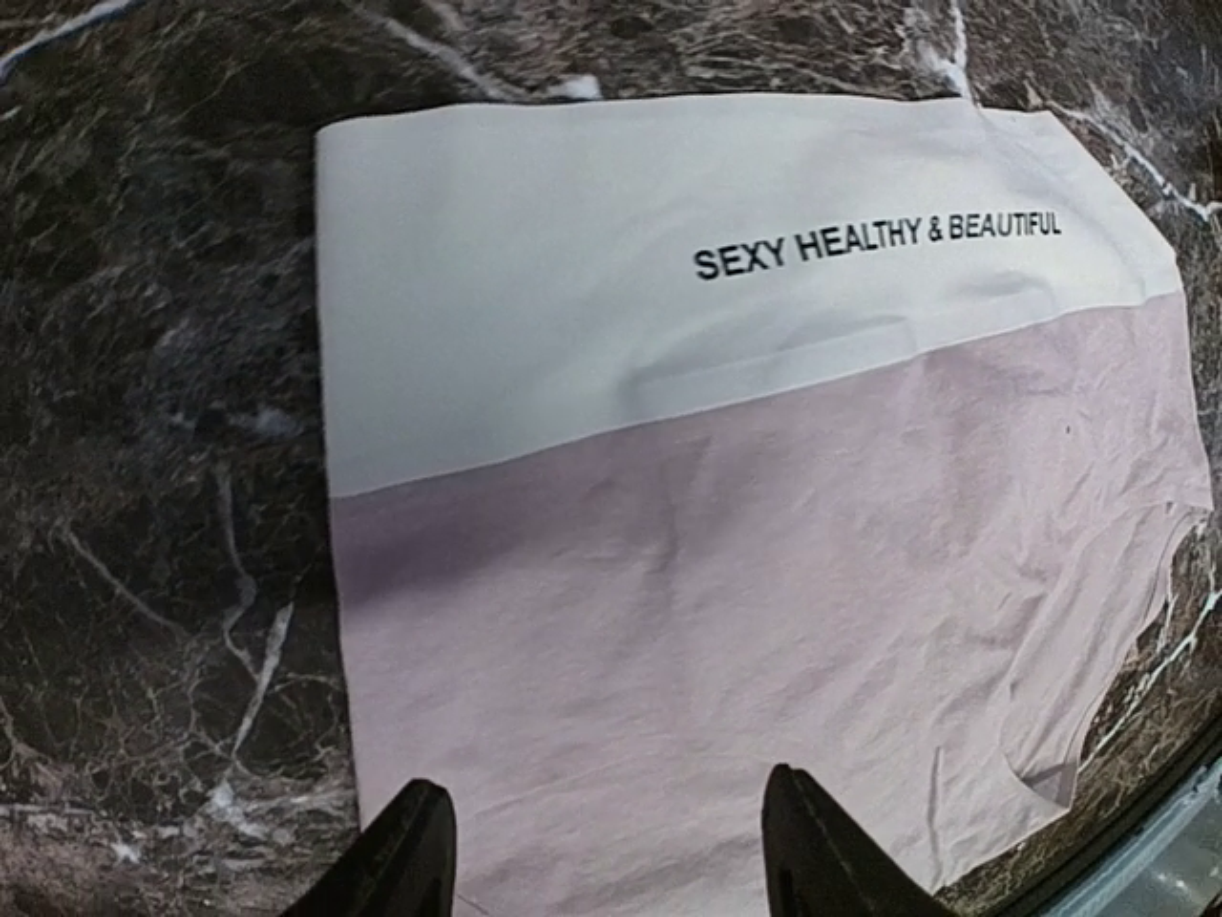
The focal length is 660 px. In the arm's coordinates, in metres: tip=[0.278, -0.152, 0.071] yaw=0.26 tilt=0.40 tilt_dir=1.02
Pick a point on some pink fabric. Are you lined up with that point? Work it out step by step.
Pink fabric: pixel (881, 581)
Where the gripper would land: (534, 657)
Error right in the image ≈ 0.099 m
Error up in the image ≈ 0.006 m
Image right, in the arm's axes = (cos(yaw), sin(yaw)) = (cos(0.26), sin(0.26)) = (0.966, 0.257)
Image up, in the arm's axes = (-sin(yaw), cos(yaw)) = (-0.257, 0.966)
Move = error right × image right + error up × image up = 0.099 × (0.966, 0.257) + 0.006 × (-0.257, 0.966) = (0.094, 0.031) m
Goal = tip + move = (0.278, -0.152) + (0.094, 0.031) = (0.372, -0.121) m
Distance to move = √(0.094² + 0.031²) = 0.099 m
Lined up (within 0.02 m)? 0.099 ≥ 0.02, so no
